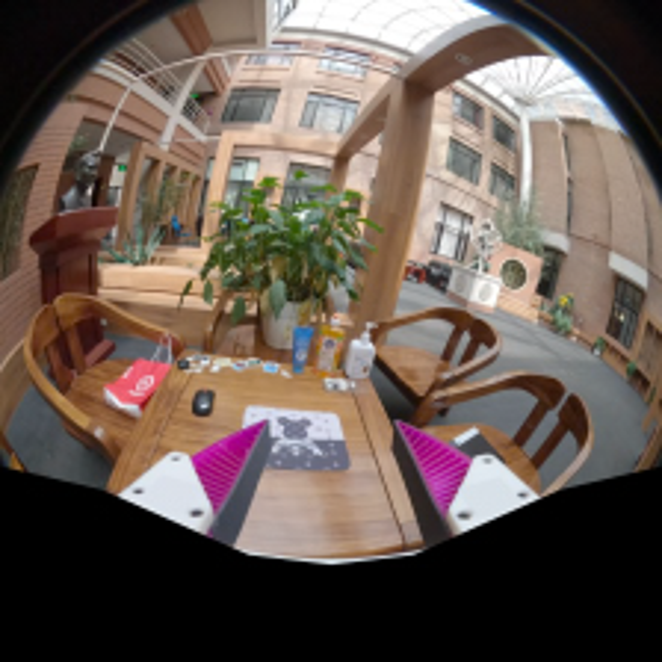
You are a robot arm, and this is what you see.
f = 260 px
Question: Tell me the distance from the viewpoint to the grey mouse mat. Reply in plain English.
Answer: 0.57m, roughly.

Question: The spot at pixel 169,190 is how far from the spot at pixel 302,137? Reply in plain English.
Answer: roughly 3.57m

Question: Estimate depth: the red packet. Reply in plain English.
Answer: About 0.76m from the camera.

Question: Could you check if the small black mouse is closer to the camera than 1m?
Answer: Yes.

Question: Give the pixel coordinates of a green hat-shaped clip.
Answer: I'd need a view that shows the green hat-shaped clip, and this one doesn't.

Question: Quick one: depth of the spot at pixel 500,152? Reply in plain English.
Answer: I'd say 5.74m.

